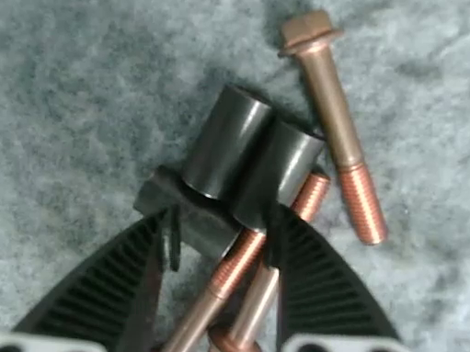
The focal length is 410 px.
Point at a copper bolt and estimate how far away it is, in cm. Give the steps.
Location: (309, 33)
Edge pixels: (304, 16), (352, 221)
Apparent size = √((352 - 304)² + (221 - 16)²) = 211 px
Real size ≈ 6.6 cm
Depth = focal length · real size / apparent size = 410 · 6.6 / 211 = 12.8 cm
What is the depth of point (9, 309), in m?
0.166
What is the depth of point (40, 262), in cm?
16.0
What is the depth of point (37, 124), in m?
0.153
